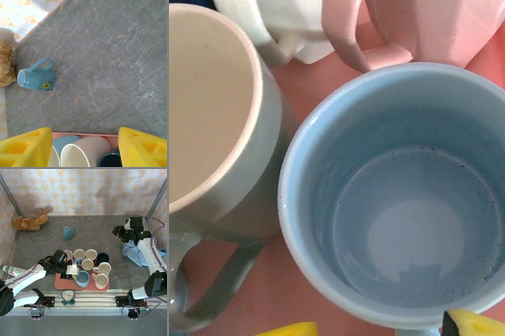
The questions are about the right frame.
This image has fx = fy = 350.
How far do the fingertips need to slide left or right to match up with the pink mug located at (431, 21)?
right 0.024 m
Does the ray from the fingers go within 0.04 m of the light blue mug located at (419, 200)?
yes
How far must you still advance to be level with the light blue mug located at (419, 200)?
0.087 m
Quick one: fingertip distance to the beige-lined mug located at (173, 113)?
0.112 m
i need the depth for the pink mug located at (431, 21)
0.165 m
